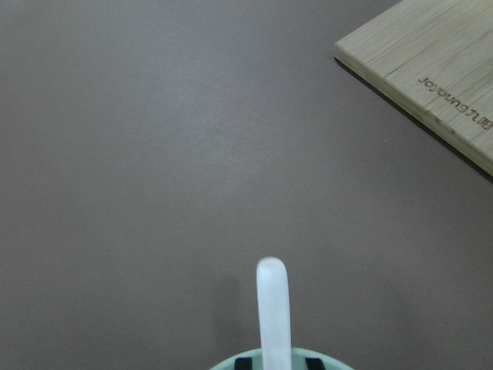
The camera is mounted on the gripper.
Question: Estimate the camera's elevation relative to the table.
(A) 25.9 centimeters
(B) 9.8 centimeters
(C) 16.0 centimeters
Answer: (A)

